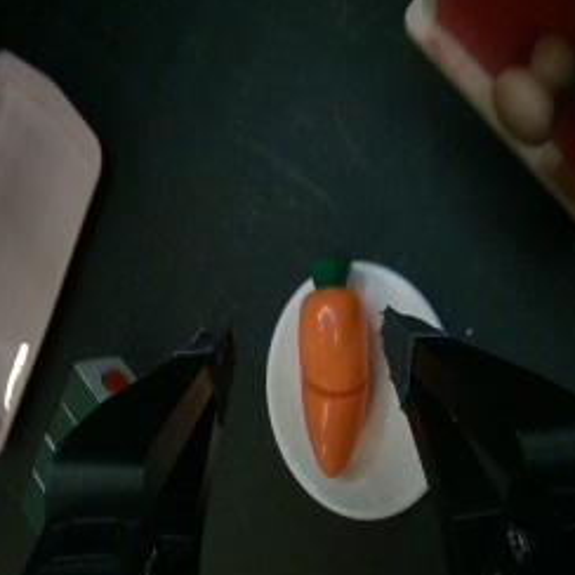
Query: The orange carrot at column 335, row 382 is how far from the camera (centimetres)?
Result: 22.8 cm
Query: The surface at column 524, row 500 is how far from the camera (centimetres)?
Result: 7.1 cm
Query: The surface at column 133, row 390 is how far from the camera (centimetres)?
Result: 9.4 cm
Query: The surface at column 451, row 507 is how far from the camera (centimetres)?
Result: 10.1 cm
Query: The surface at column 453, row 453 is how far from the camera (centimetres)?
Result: 11.0 cm
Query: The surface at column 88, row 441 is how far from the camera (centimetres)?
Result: 7.6 cm
